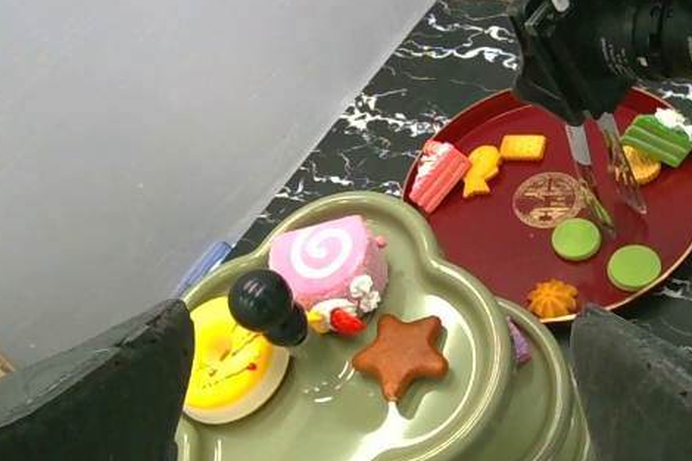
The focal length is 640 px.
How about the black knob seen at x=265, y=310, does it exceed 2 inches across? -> no
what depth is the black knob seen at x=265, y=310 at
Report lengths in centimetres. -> Estimated at 28.1 centimetres.
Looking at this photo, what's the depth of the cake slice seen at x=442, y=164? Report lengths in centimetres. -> 66.9 centimetres, roughly.
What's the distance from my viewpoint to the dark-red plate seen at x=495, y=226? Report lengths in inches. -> 25.6 inches or so.
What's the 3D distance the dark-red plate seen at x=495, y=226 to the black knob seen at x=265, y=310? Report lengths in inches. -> Looks like 15.9 inches.
